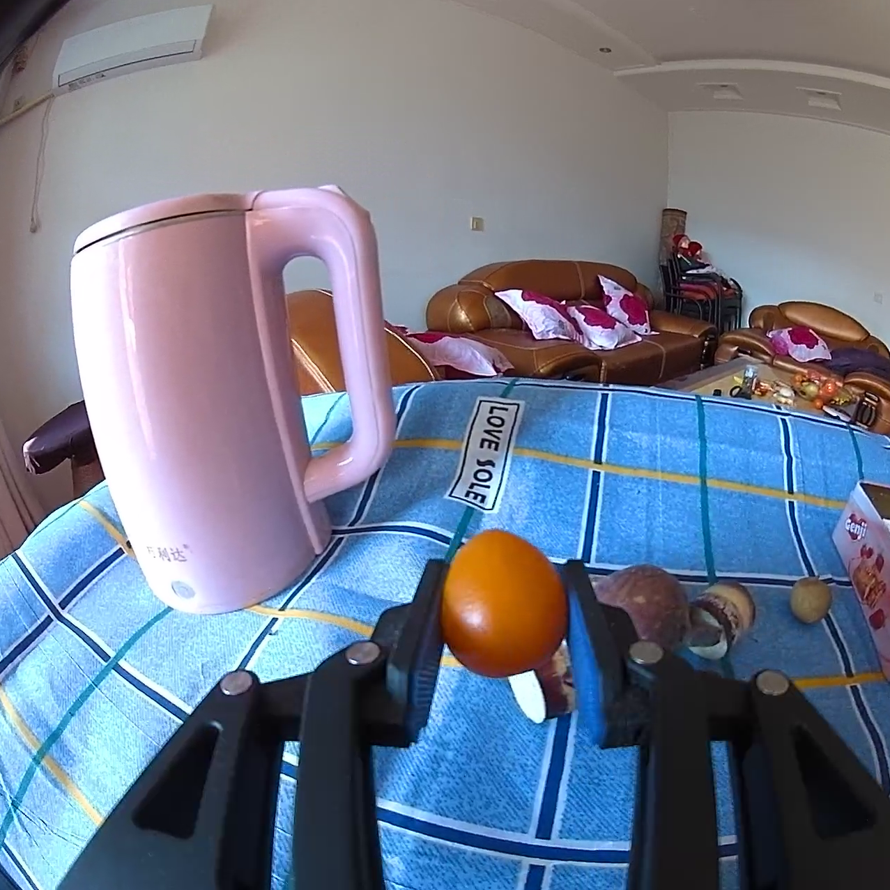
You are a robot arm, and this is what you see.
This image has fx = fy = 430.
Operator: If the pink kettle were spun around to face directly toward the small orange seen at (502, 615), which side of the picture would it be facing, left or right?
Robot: right
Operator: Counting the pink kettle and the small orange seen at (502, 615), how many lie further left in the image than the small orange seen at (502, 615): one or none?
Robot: one
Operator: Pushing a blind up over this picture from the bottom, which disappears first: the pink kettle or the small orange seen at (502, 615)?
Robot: the small orange
